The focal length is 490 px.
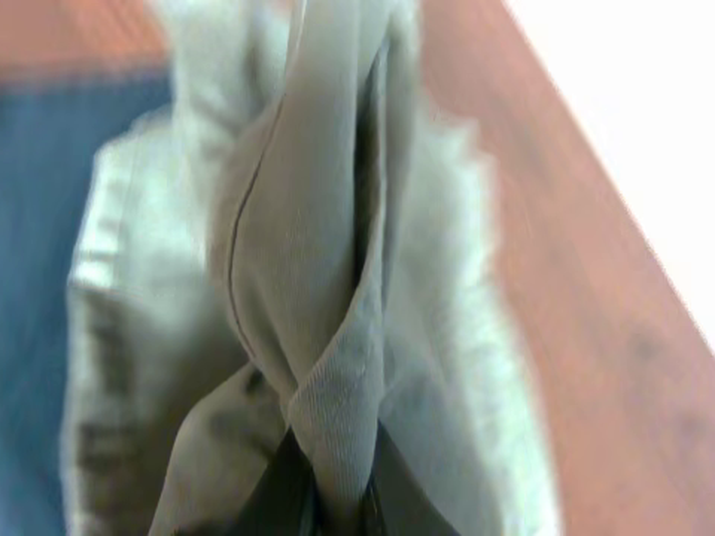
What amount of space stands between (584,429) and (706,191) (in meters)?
0.23

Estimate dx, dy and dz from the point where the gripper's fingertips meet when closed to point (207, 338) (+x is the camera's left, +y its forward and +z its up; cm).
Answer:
(7.4, 15.5, -0.3)

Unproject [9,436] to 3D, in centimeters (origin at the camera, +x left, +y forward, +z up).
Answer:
(15.8, 21.1, -7.7)

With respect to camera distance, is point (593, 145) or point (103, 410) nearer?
point (103, 410)

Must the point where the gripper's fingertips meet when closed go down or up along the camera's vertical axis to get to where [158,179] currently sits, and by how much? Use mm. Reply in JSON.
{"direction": "up", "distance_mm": 81}

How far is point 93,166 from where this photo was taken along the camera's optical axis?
0.810ft

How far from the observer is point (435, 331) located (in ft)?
1.06

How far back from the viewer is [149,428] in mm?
234

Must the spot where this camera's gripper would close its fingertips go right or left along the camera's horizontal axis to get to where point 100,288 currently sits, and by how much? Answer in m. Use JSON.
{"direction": "left", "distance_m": 0.124}

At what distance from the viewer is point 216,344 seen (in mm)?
251

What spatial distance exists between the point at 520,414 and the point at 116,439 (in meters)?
0.27

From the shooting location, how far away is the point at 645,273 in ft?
1.50

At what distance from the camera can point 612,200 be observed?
456 millimetres

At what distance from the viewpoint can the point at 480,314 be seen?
13.81 inches

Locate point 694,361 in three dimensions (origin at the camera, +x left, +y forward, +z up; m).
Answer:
(-0.318, 0.467, -0.088)

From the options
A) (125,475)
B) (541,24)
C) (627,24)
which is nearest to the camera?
(125,475)

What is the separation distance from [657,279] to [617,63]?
7.88 inches

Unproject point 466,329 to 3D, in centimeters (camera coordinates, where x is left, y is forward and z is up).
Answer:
(-7.6, 34.1, -4.3)

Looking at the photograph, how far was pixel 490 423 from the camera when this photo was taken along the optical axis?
0.34m

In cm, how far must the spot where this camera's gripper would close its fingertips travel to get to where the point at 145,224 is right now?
19.5

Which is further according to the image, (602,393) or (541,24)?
(541,24)

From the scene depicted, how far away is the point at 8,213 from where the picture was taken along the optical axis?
22.8 centimetres

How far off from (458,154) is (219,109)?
0.18 meters

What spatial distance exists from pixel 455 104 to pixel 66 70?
0.27 metres

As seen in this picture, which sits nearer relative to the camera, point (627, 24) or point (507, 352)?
point (507, 352)

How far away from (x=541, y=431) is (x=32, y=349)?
1.092 ft

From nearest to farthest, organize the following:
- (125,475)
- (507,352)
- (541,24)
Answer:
(125,475), (507,352), (541,24)
